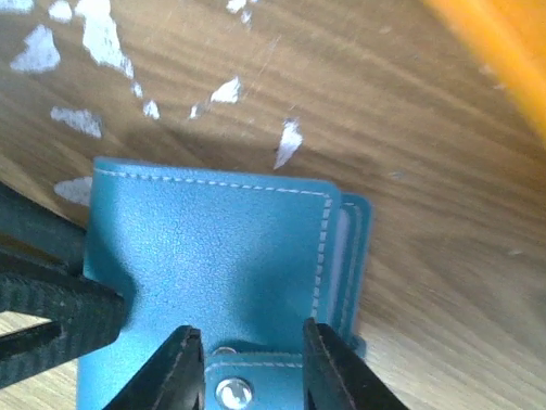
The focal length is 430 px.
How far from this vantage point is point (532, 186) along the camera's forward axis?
120mm

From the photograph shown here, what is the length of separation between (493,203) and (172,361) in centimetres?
9.7

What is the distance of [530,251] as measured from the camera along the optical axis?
122mm

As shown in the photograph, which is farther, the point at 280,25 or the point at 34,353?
the point at 280,25

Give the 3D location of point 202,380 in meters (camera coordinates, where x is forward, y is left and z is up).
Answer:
(0.098, 0.016, -0.041)

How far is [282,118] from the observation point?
0.417ft

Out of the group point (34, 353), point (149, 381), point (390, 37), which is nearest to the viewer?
point (149, 381)

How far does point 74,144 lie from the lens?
0.14 metres

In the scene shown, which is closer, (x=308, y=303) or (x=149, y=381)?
(x=149, y=381)

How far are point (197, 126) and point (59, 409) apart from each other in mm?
111

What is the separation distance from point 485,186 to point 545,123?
2.3 centimetres

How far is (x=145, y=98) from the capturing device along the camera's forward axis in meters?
0.13

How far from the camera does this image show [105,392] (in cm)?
11.9

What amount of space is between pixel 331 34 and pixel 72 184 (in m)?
0.10

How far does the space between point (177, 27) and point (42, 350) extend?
0.10 m

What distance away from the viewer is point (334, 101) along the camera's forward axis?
0.410 ft

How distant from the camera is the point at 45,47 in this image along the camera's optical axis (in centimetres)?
13.5

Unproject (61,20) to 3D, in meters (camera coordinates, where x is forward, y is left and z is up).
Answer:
(0.133, 0.069, 0.060)

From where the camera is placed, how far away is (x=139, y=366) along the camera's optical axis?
11.7cm

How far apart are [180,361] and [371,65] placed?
0.310ft

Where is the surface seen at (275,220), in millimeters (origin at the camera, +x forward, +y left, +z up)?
(109, 0, -4)

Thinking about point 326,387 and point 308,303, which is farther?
point 308,303

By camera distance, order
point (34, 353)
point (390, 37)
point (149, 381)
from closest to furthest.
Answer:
point (149, 381) → point (34, 353) → point (390, 37)
